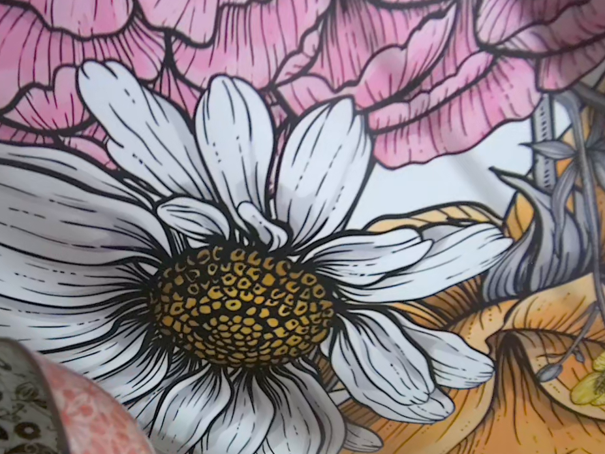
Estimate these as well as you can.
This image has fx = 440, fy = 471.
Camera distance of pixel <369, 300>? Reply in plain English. Approximately 0.260 m.
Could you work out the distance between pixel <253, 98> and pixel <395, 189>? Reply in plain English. It comes to 0.081 m.
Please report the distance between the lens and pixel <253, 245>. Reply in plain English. Approximately 0.224 m.
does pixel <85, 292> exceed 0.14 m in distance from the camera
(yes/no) yes
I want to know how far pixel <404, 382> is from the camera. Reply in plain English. It's 0.300 m away.
